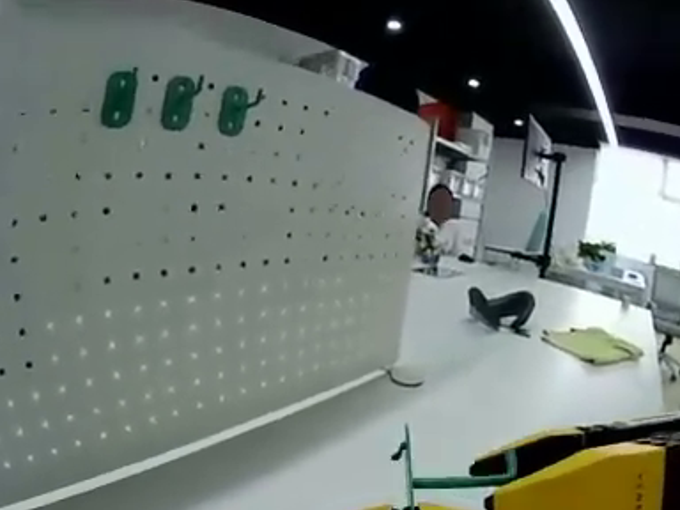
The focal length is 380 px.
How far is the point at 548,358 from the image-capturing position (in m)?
0.63

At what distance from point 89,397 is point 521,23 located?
386.8 centimetres

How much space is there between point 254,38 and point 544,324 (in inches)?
119.46

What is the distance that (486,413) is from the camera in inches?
16.75

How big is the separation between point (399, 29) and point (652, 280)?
359.9 cm

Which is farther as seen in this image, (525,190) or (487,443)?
(525,190)

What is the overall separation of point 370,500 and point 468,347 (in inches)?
17.96

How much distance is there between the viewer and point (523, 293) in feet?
2.77

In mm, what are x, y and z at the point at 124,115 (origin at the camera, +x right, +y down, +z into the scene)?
(-164, -112, 237)

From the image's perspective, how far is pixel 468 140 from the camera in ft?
15.35

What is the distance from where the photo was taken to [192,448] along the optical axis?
31.9 centimetres

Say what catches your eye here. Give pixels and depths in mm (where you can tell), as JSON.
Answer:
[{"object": "big white pegboard", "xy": [124, 252], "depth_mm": 259}, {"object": "green hook assembly", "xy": [436, 482]}]

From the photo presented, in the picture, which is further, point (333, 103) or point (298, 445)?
point (333, 103)

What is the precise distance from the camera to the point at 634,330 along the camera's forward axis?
36.16 inches

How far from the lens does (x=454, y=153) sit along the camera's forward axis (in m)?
4.23

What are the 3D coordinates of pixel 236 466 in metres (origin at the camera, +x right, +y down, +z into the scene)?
(-0.105, 0.191, 0.303)

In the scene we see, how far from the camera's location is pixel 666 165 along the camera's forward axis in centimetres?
380.4

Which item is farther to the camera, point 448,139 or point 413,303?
point 448,139
